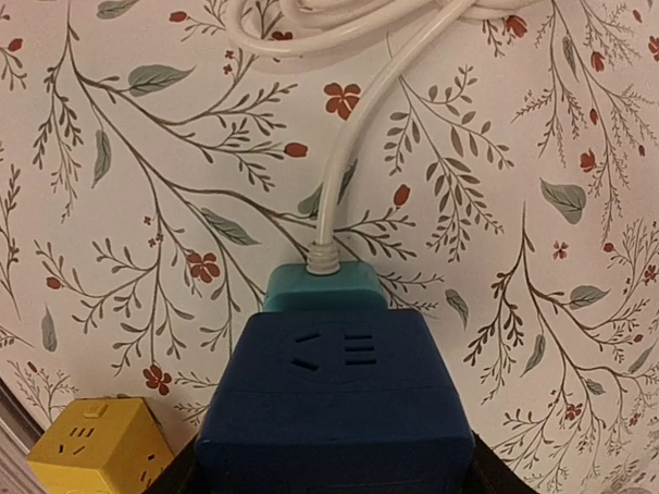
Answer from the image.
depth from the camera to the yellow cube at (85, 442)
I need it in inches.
5.6 inches
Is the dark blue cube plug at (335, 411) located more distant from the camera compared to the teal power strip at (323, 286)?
No
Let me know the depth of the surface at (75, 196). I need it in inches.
6.0 inches
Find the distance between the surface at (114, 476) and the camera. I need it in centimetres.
13.0 centimetres
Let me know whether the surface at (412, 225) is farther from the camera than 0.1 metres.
Yes
